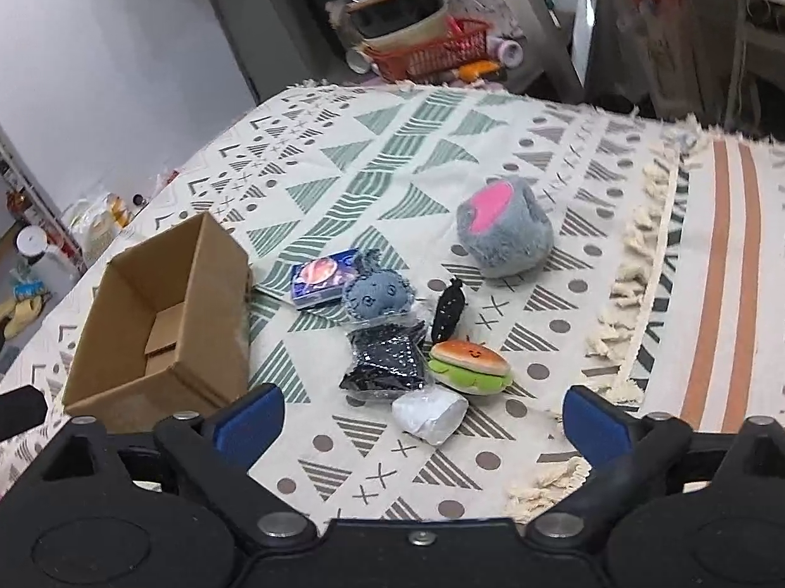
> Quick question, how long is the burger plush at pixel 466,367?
roughly 6.1 cm
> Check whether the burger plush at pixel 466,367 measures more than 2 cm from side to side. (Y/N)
Y
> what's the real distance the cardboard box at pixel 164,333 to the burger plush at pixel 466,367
roughly 35.4 cm
